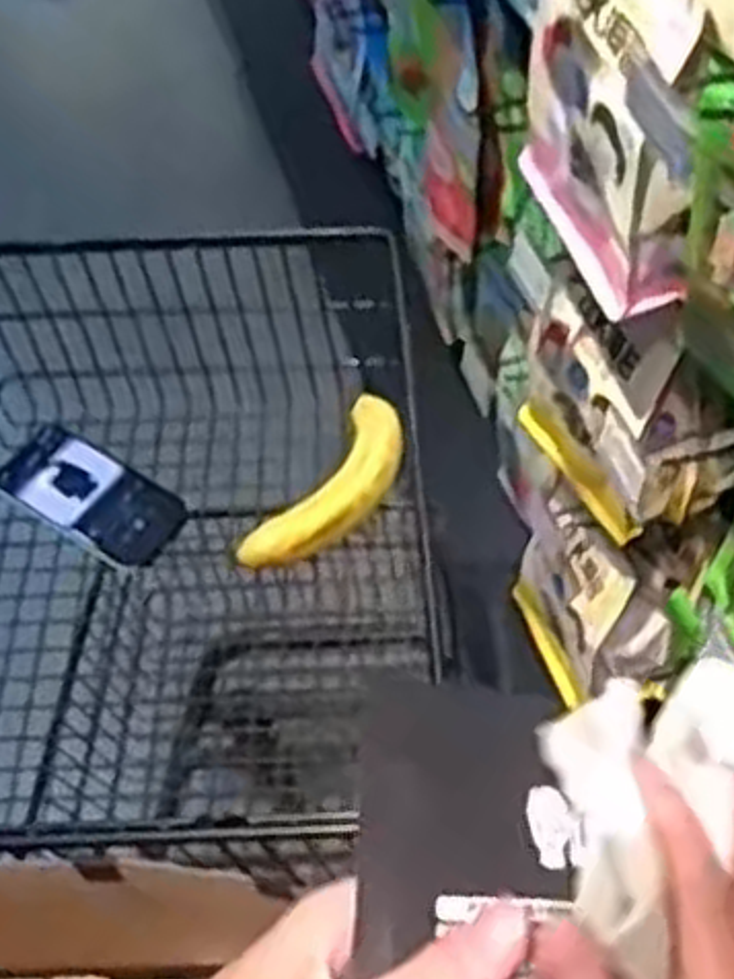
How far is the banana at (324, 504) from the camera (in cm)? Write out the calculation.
Opposite edges: (388, 401), (251, 570)
Real size ≈ 17.3 cm
Size in the image = √((388 − 251)² + (570 − 401)²) = 218 px
Focal length ≈ 1350 px
Distance from the camera = focal length × real size ÷ size in the image = 1350 × 17.3 ÷ 218 = 107.1 cm
